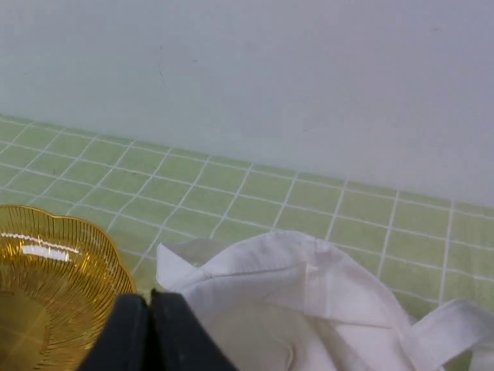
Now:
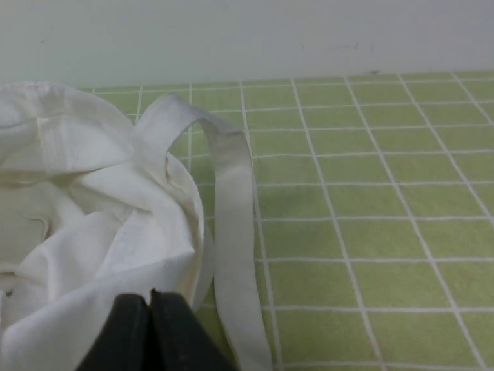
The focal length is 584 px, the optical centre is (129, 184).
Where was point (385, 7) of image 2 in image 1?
out of view
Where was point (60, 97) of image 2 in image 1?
[335, 258]
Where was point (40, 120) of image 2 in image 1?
[309, 267]
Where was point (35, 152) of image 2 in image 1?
[297, 294]
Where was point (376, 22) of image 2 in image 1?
out of view
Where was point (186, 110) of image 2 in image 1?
[470, 325]
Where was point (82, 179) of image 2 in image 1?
[336, 327]
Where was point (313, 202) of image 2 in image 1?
out of view
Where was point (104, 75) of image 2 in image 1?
[360, 172]
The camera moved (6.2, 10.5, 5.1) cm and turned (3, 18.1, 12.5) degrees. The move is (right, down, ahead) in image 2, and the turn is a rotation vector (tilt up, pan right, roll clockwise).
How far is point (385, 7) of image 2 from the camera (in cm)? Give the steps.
Same point in image 1: out of view, so can't triangulate
Estimated depth ≈ 54.7 cm
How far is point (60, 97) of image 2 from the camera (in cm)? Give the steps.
Same point in image 1: (335, 258)
Lens distortion: small
Corrected for the turn = (335, 258) rotated by (-3, -18.1, -12.5) degrees = (158, 259)
Disparity in y = 259 − 97 = 162 px
Pixels from centre = 259 − 184 = 75 px
Depth = (focal length × move down − pixels from centre × move ahead) ÷ disparity = (584 × 10.5 − 75 × 5.1) ÷ 162 = (6132 − 382.5) ÷ 162 = 5749.5 ÷ 162 = 35.5 cm
